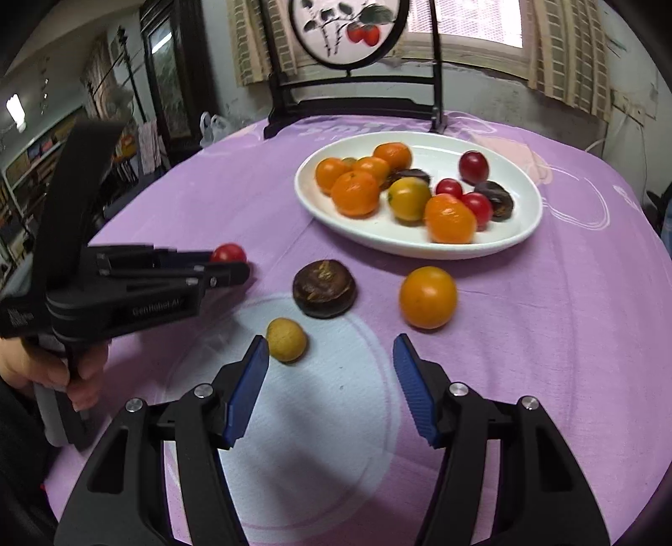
1. Is the spot at (211, 308) or is the dark brown fruit seen at (324, 288) the farther one from the camera? Format: JSON
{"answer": "spot at (211, 308)"}
2. Please tell me the depth of the spot at (180, 156) as seen from the camera. [meters] No need to be exact. Format: JSON
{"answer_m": 1.45}
3. Depth-wise, how much farther is the spot at (280, 98) than the spot at (471, 154)? [meters] No need to be exact. Format: JSON
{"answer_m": 0.24}
4. Give me the depth of the small yellow fruit seen at (287, 339). [meters] No need to be exact. Format: JSON
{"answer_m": 0.14}
5. the spot at (234, 87) further from lens than the orange fruit seen at (427, 296)
Format: JSON
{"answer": true}
6. Can you tell how far the spot at (428, 65) is from the camera? [meters] No need to be exact. Format: JSON
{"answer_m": 0.70}
